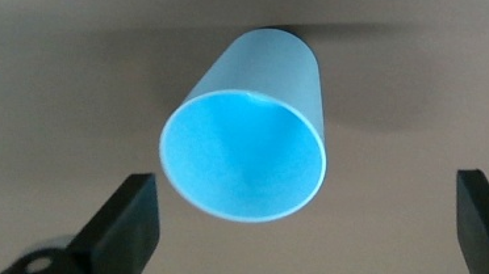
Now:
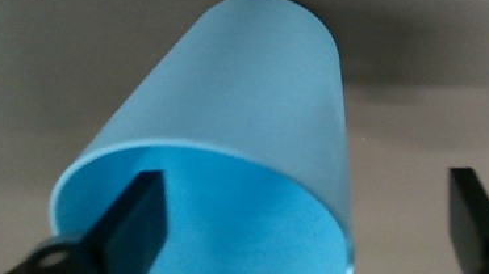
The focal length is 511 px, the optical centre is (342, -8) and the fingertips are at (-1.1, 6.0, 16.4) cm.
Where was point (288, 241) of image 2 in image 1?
[290, 171]
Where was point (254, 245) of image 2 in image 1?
[270, 177]
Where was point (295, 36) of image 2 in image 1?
[292, 50]
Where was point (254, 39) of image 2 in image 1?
[268, 50]
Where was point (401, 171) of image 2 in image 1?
[365, 149]
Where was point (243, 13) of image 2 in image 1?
[258, 39]
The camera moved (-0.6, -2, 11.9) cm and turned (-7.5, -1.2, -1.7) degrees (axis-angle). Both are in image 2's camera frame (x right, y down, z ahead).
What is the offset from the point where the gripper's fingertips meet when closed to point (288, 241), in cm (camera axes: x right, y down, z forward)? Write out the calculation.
In image 1: (290, 171)
Lens distortion: small
Corrected for the turn = (290, 171) rotated by (7.5, 1.2, 1.7) degrees = (298, 97)
Disparity in y = 97 - 241 = -144 px
Pixels from centre = 97 - (-8) = 105 px
Depth = (focal length * move down - pixels from centre * move ahead) / disparity = (511 * (-2) - 105 * 11.9) / (-144) = (-1022 - 1249.5) / (-144) = -2271.5 / (-144) = 15.8 cm
Right of the camera = (x - centre x) * depth / focal length = (288 - 342) * 15.8 / 511 = -1.7 cm
Down from the camera = (y - centre y) * depth / focal length = (241 - (-8)) * 15.8 / 511 = 7.7 cm
From the fingertips = (right, down, depth) - fingertips = (-1.7, 7.7, 15.8) - (-1.1, 6.0, 16.4) = (-0.6, 1.7, -0.6) cm
Between the fingers? maybe
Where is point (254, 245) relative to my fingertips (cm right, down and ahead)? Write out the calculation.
In image 1: (270, 177)
Lens distortion: small
Corrected for the turn = (270, 177) rotated by (7.5, 1.2, 1.7) degrees = (279, 102)
Disparity in y = 102 - 245 = -143 px
Pixels from centre = 102 - (-8) = 110 px
Depth = (focal length * move down - pixels from centre * move ahead) / disparity = (511 * (-2) - 110 * 11.9) / (-143) = (-1022 - 1309) / (-143) = -2331 / (-143) = 16.3 cm
Right of the camera = (x - centre x) * depth / focal length = (254 - 342) * 16.3 / 511 = -2.8 cm
Down from the camera = (y - centre y) * depth / focal length = (245 - (-8)) * 16.3 / 511 = 8.1 cm
From the fingertips = (right, down, depth) - fingertips = (-2.8, 8.1, 16.3) - (-1.1, 6.0, 16.4) = (-1.7, 2.1, -0.1) cm
Between the fingers? no
